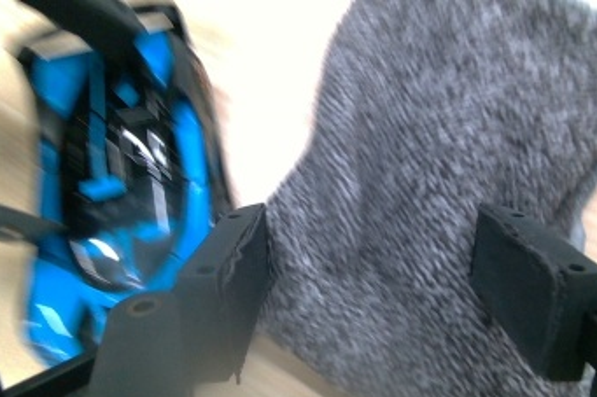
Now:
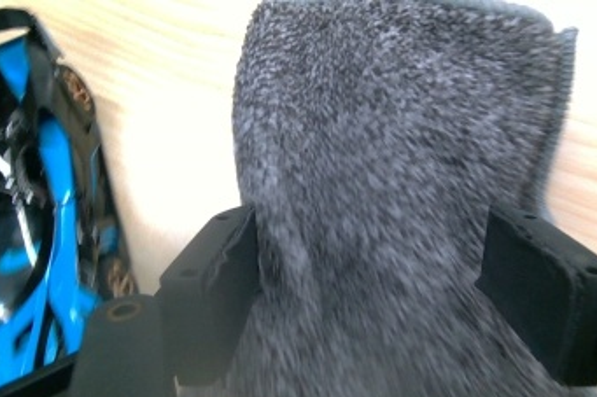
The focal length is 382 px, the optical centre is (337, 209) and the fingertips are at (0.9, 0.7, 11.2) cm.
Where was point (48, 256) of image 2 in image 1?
[180, 234]
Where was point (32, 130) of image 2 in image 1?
[170, 112]
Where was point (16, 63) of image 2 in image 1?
[159, 51]
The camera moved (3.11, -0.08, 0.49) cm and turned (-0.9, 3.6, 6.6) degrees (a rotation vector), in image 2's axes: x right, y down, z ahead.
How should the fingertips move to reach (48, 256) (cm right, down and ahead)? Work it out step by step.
In image 1: (180, 234)
Lens distortion: small
Corrected for the turn = (180, 234) rotated by (0.9, -3.6, -6.6) degrees = (155, 248)
Shift in x = 155 - 48 = 107 px
Pixels from centre = 155 - 337 = -182 px
Depth = (focal length * move right - pixels from centre * move ahead) / shift = (382 * 3.11 - (-182) * 0.49) / 107 = (1188.02 - (-89.18)) / 107 = 1277.2 / 107 = 11.9 cm
Right of the camera = (x - centre x) * depth / focal length = (48 - 337) * 11.9 / 382 = -9.0 cm
Down from the camera = (y - centre y) * depth / focal length = (256 - 209) * 11.9 / 382 = 1.5 cm
From the fingertips = (right, down, depth) - fingertips = (-9.0, 1.5, 11.9) - (0.9, 0.7, 11.2) = (-9.9, 0.8, 0.7) cm
Would the fingertips close on that exact spot? no
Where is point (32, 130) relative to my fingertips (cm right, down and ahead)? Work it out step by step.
In image 1: (170, 112)
Lens distortion: small
Corrected for the turn = (170, 112) rotated by (0.9, -3.6, -6.6) degrees = (129, 124)
Shift in x = 129 - 32 = 97 px
Pixels from centre = 129 - 337 = -208 px
Depth = (focal length * move right - pixels from centre * move ahead) / shift = (382 * 3.11 - (-208) * 0.49) / 97 = (1188.02 - (-101.92)) / 97 = 1289.94 / 97 = 13.3 cm
Right of the camera = (x - centre x) * depth / focal length = (32 - 337) * 13.3 / 382 = -10.6 cm
Down from the camera = (y - centre y) * depth / focal length = (130 - 209) * 13.3 / 382 = -2.8 cm
From the fingertips = (right, down, depth) - fingertips = (-10.6, -2.8, 13.3) - (0.9, 0.7, 11.2) = (-11.5, -3.5, 2.1) cm
Would the fingertips close on that exact spot? no
